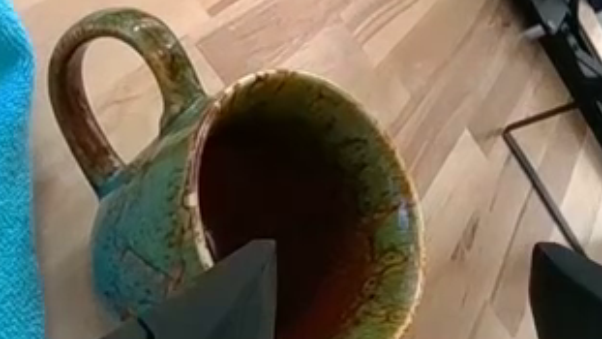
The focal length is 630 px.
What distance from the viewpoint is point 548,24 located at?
0.61 m

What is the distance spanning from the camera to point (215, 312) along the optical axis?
3.13 inches

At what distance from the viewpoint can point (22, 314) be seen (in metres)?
0.23

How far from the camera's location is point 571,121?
63.1 centimetres

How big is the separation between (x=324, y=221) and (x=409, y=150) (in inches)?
7.46

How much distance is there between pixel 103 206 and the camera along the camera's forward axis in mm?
237

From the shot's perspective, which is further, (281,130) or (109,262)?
(281,130)

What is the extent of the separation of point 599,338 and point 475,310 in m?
0.38

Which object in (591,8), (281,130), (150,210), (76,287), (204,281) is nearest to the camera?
(204,281)

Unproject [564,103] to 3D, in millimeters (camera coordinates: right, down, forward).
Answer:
(275, -69, 632)

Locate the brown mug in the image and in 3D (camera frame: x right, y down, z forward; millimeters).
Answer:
(248, 219), at (-22, 22, 276)

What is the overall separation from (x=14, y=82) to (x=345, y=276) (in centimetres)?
14.6

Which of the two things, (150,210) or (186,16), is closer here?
(150,210)

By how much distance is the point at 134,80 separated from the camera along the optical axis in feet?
1.02

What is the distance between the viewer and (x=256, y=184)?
0.27m

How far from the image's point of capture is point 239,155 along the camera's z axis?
256 millimetres

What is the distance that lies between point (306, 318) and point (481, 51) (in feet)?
1.22

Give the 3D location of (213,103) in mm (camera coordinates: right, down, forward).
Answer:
(-26, -20, 196)
